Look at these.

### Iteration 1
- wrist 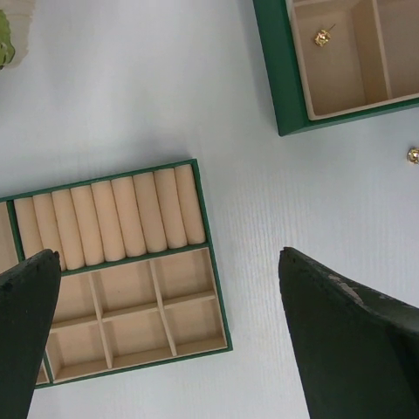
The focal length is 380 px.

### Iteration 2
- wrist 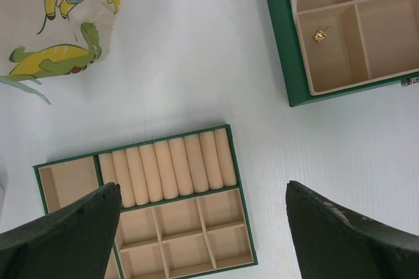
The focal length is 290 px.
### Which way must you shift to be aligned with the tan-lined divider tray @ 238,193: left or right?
right

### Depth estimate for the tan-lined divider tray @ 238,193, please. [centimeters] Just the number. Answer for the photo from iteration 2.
31.0

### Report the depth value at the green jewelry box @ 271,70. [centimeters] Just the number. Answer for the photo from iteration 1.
29.1

